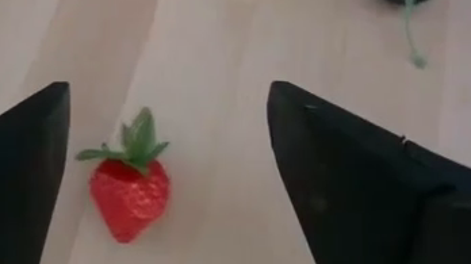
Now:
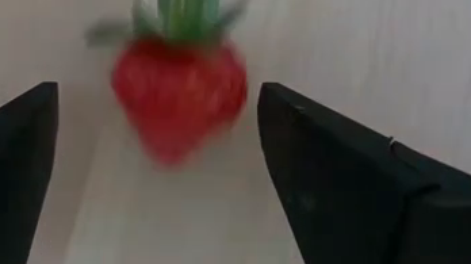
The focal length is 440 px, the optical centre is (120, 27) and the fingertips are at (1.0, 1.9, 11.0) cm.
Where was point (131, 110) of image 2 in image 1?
[101, 207]
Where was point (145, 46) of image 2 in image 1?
[110, 165]
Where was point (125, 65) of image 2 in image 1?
[98, 177]
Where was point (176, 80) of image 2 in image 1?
[129, 188]
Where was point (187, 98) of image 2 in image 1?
[131, 199]
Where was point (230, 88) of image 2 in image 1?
[156, 194]
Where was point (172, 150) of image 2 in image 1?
[125, 233]
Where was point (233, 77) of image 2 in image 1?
[158, 187]
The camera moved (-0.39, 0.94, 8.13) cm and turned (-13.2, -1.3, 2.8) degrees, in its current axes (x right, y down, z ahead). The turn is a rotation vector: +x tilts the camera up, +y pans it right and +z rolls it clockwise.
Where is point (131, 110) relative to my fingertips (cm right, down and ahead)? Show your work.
Match in image 1: (101, 207)
Lens distortion: small
With the camera's turn undone = (101, 207) rotated by (13.2, 1.3, -2.8) degrees = (118, 97)
Disparity in x = 118 - 131 = -13 px
Pixels from centre = 118 - 120 = -2 px
Depth = (focal length * move right - pixels from centre * move ahead) / disparity = (440 * (-0.39) - (-2) * 8.13) / (-13) = (-171.6 - (-16.26)) / (-13) = -155.34 / (-13) = 11.9 cm
Right of the camera = (x - centre x) * depth / focal length = (131 - 120) * 11.9 / 440 = 0.3 cm
Down from the camera = (y - centre y) * depth / focal length = (110 - 27) * 11.9 / 440 = 2.2 cm
Offset = (right, down, depth) - fingertips = (0.3, 2.2, 11.9) - (1.0, 1.9, 11.0) = (-0.7, 0.3, 0.9) cm
If I closed now, would that point be between the fingertips? maybe
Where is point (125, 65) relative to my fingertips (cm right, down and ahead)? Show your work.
Match in image 1: (98, 177)
Lens distortion: small, but the shift is too small to rely on once the turn is undone
Depth by eye: about 11.0 cm
Right of the camera = (x - centre x) * depth / focal length = (125 - 120) * 11.0 / 440 = 0.1 cm
Down from the camera = (y - centre y) * depth / focal length = (65 - 27) * 11.0 / 440 = 0.9 cm
Offset = (right, down, depth) - fingertips = (0.1, 0.9, 11.0) - (1.0, 1.9, 11.0) = (-0.9, -1.0, 0.0) cm
If I closed now, would that point be between the fingertips? yes
